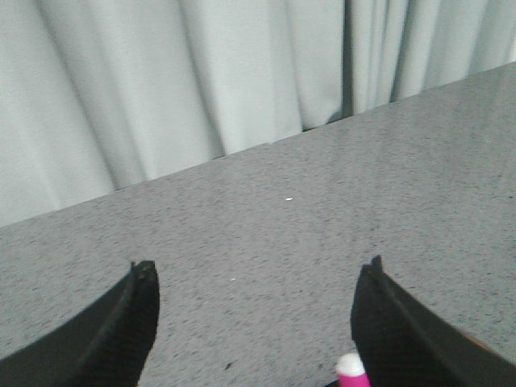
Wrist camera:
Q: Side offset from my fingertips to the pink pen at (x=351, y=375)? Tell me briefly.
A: Laterally, the pink pen at (x=351, y=375) lies away from the gripper tips by 4.7cm right.
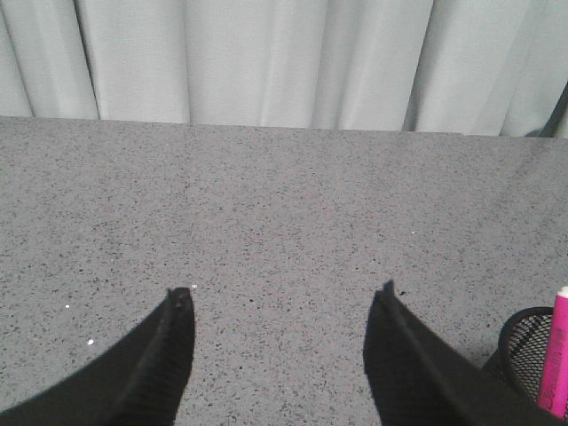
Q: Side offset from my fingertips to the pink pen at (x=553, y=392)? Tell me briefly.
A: Laterally, the pink pen at (x=553, y=392) lies away from the gripper tips by 14.4cm right.
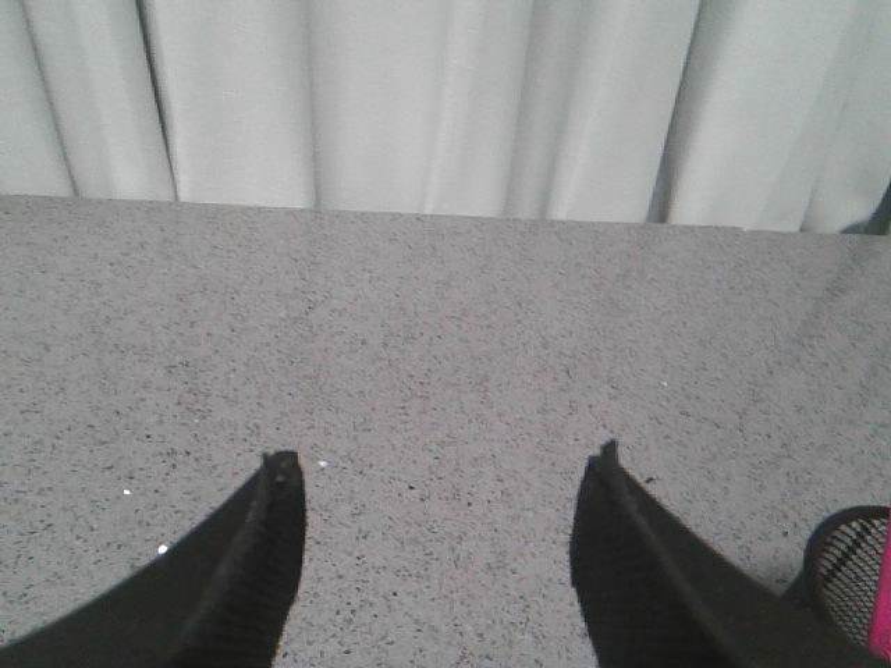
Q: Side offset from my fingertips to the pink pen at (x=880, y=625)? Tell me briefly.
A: Laterally, the pink pen at (x=880, y=625) lies away from the gripper tips by 16.2cm right.
